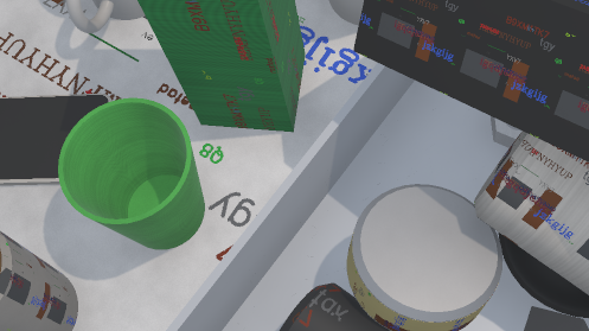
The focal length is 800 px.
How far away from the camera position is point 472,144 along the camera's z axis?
1.787ft

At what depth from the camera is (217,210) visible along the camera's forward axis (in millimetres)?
550

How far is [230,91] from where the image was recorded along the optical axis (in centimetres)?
52.1

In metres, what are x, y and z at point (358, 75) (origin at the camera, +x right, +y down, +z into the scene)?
(0.046, -0.065, 0.578)

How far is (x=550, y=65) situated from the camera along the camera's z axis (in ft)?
1.178

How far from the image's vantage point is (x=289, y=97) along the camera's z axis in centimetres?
53.8

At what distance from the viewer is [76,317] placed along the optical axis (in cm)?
52.5

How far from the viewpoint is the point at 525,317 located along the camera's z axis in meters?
0.496

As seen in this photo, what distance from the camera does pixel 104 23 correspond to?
0.594m

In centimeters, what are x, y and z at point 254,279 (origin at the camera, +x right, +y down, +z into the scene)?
(-2.6, 7.3, 51.2)

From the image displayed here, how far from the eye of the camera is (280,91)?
0.511 metres
